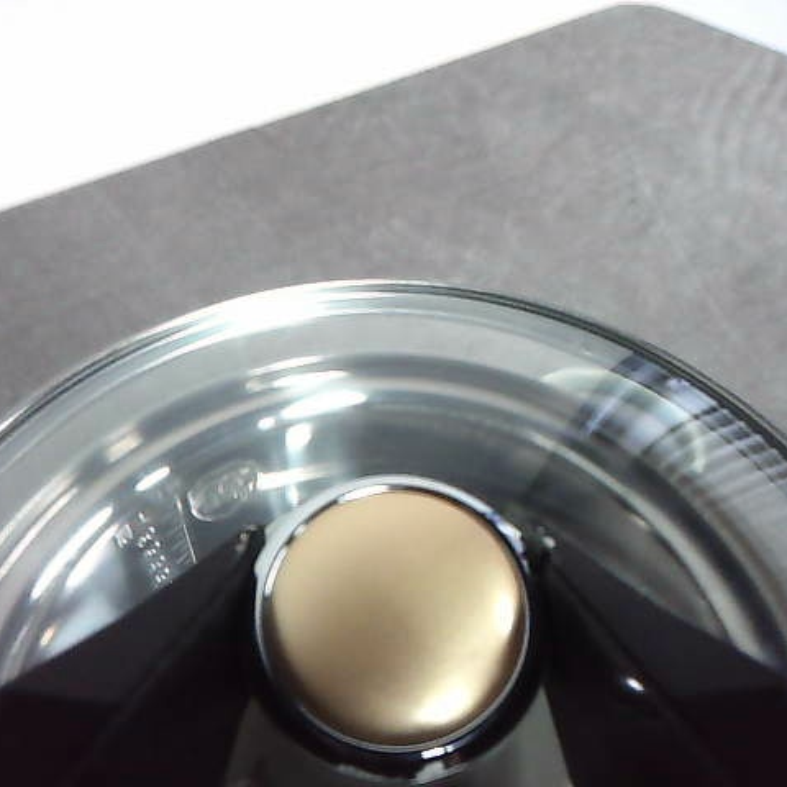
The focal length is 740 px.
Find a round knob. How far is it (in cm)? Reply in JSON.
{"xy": [394, 610], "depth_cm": 10.5}
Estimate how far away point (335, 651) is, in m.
0.103
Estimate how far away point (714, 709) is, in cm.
7.0
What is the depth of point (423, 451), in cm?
19.0
